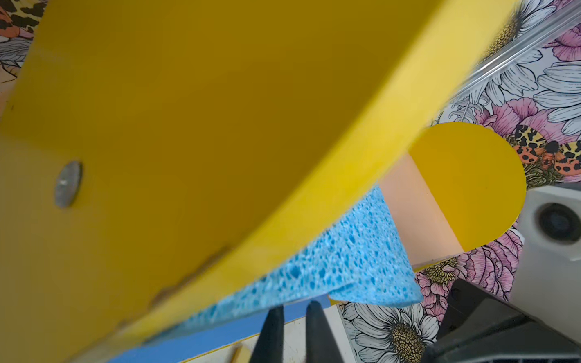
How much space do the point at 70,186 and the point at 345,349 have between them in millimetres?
882

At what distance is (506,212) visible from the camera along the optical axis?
405 millimetres

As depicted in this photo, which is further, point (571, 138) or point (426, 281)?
point (426, 281)

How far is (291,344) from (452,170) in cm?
48.2

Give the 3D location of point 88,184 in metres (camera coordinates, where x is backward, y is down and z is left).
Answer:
(-0.065, 0.001, 0.046)

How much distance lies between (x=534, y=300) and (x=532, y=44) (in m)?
0.771

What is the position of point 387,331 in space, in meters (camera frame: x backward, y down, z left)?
(-0.821, 0.403, -0.281)

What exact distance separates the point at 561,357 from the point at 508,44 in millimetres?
796

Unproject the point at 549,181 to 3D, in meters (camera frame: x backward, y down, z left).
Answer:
(-0.632, -0.002, -0.604)

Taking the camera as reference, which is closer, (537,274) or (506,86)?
(537,274)

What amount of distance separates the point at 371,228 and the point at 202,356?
451mm

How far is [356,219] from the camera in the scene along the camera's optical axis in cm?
14.5

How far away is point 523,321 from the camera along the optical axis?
15.8cm

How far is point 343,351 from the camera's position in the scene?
2.592 ft

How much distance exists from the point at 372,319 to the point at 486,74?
0.720m

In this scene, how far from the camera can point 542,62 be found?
0.655 m

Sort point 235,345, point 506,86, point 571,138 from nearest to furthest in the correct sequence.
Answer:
point 235,345
point 571,138
point 506,86

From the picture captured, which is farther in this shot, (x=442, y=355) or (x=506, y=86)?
(x=506, y=86)

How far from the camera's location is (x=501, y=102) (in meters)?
0.702

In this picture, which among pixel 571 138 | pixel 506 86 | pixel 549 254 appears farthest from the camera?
pixel 506 86

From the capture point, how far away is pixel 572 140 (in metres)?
0.614

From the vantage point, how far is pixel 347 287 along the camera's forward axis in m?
0.119

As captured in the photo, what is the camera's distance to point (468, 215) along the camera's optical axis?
17.08 inches
